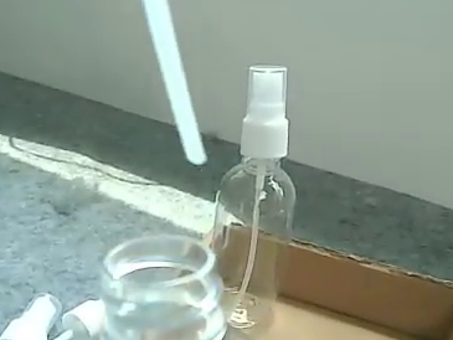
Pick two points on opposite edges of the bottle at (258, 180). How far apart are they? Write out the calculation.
Actual span: about 14.4 cm
Endpoints: (237, 326), (276, 67)
Span in pixels = sqrt((276 - 237)^2 + (326 - 67)^2) = 262 px
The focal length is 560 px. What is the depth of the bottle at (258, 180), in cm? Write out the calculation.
Depth = focal length * actual span / span in pixels = 560 * 14.4 / 262 = 30.8 cm
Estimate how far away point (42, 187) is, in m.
0.438
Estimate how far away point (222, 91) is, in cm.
50.5
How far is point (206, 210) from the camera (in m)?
0.428
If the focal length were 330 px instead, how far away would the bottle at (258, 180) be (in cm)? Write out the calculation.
Depth = focal length * actual span / span in pixels = 330 * 14.4 / 262 = 18.1 cm
